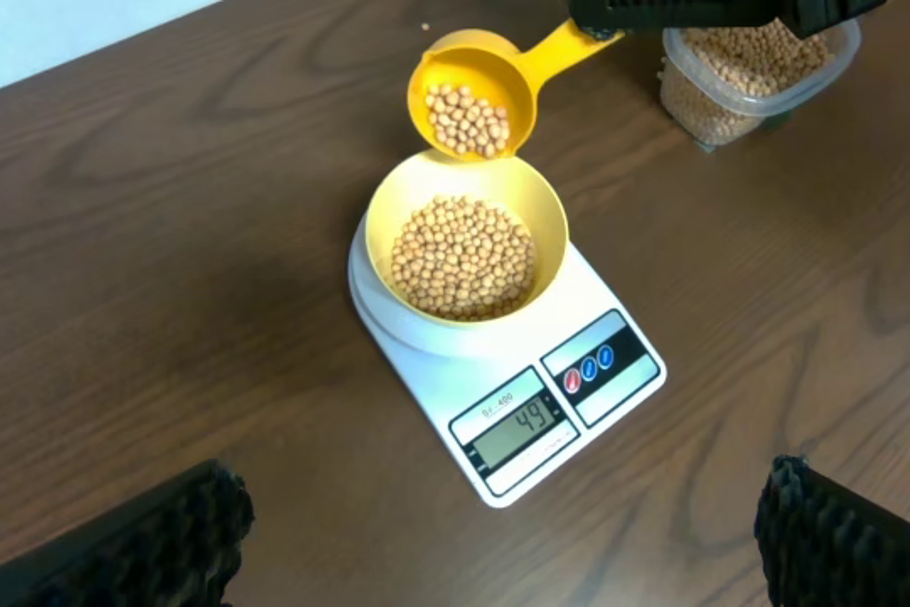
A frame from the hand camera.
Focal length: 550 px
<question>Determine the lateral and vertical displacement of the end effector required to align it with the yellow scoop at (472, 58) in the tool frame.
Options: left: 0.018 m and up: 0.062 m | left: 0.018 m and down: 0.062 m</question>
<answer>left: 0.018 m and up: 0.062 m</answer>
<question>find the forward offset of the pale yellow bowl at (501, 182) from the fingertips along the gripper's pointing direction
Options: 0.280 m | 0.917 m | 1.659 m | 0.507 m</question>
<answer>0.280 m</answer>
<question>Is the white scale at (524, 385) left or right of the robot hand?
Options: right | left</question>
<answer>right</answer>
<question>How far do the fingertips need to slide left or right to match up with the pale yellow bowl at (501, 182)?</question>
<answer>left: 0.004 m</answer>
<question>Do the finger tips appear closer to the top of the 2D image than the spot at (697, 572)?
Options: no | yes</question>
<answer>yes</answer>
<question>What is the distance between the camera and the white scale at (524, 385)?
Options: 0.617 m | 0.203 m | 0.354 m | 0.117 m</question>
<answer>0.354 m</answer>
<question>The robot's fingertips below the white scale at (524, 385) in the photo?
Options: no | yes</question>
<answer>yes</answer>
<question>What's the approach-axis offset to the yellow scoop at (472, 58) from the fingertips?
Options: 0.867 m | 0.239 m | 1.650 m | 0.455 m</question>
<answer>0.239 m</answer>
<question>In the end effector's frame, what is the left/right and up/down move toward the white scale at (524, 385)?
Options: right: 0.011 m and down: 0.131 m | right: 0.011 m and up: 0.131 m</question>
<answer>right: 0.011 m and down: 0.131 m</answer>
